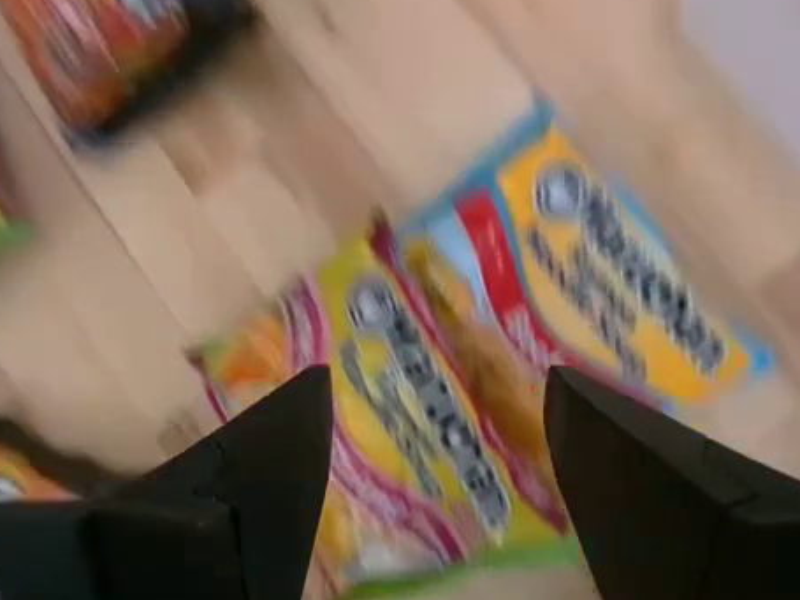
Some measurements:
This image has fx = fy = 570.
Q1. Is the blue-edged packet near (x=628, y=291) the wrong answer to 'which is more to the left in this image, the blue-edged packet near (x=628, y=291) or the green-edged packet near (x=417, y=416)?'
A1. Yes

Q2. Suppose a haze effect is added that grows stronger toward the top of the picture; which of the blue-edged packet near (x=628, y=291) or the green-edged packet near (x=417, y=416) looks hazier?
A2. The blue-edged packet

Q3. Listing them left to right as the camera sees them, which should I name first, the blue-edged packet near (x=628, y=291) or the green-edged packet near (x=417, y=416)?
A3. The green-edged packet

